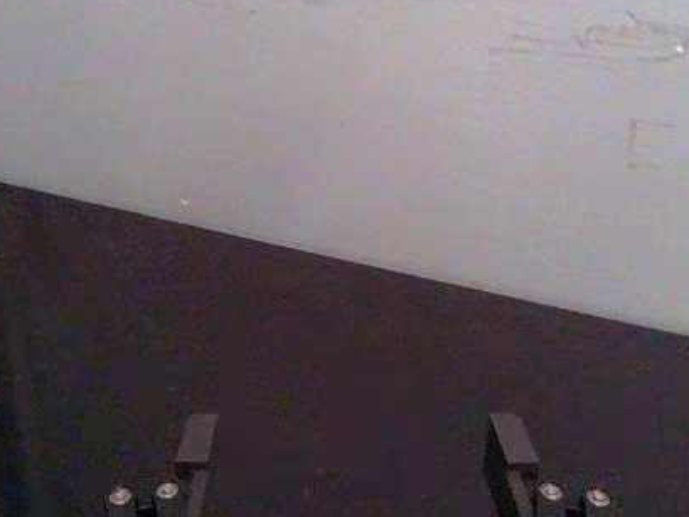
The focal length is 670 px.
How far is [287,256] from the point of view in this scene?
1.314 ft

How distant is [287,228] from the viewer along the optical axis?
421mm

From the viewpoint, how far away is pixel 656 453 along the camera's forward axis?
300 millimetres

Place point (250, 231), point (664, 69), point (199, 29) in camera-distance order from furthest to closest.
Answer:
point (250, 231) > point (199, 29) > point (664, 69)

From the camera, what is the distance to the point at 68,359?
1.033 feet

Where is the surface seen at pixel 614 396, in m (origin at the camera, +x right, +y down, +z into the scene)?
(0.130, 0.067, 0.327)

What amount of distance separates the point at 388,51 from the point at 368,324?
145mm

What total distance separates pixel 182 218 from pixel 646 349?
289mm

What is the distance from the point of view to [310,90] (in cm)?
37.0

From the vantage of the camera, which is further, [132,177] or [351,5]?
[132,177]

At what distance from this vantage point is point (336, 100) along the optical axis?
369 millimetres

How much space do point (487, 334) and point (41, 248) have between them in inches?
10.27

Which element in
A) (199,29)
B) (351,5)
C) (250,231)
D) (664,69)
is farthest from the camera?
(250,231)

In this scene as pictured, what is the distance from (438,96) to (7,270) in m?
0.26

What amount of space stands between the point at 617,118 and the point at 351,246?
168mm

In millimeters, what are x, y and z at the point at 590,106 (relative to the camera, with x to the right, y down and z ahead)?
(124, -77, 335)

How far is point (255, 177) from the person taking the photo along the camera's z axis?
1.340ft

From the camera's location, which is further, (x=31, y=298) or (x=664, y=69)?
(x=31, y=298)

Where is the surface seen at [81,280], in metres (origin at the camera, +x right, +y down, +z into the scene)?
(-0.146, 0.012, 0.365)

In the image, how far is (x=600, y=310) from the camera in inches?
15.48

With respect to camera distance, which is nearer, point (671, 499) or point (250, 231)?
point (671, 499)

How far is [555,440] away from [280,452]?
12.2 centimetres

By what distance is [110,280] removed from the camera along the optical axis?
36.7cm
